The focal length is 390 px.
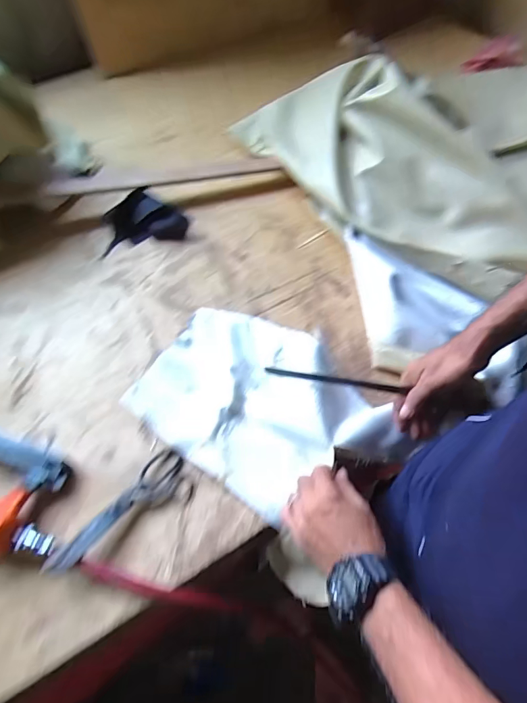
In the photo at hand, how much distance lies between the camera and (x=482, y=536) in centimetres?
28.1

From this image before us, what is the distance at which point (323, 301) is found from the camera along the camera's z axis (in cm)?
65.5

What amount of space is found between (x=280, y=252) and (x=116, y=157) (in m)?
0.448

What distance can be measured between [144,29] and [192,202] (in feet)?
2.244

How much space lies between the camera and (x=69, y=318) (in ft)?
2.176

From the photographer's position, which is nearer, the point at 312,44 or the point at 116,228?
the point at 116,228

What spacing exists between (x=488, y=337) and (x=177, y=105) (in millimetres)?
1061

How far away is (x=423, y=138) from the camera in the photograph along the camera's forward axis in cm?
67.0

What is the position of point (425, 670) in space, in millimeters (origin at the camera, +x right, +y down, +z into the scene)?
(118, 232, 285)

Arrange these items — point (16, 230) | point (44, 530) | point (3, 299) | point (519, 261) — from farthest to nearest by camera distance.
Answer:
point (16, 230), point (3, 299), point (519, 261), point (44, 530)

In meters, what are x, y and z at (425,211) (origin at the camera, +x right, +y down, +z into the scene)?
(0.266, -0.228, 0.640)

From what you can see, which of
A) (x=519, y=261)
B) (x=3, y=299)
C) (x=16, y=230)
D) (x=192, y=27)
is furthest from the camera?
(x=192, y=27)

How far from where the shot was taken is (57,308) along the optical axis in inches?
26.35

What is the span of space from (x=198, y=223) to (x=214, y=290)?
16.1 cm

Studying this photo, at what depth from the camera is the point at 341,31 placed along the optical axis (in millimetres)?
1280

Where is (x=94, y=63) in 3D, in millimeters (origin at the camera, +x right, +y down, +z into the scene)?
(-496, -845, 1148)

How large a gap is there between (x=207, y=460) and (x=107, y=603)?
0.195 m

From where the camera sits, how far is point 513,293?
43.3 centimetres

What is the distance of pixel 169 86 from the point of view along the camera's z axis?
3.482 feet

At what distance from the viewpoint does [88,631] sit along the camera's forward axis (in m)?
0.446

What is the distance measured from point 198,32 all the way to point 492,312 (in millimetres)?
1191

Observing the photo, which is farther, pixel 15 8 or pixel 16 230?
pixel 15 8
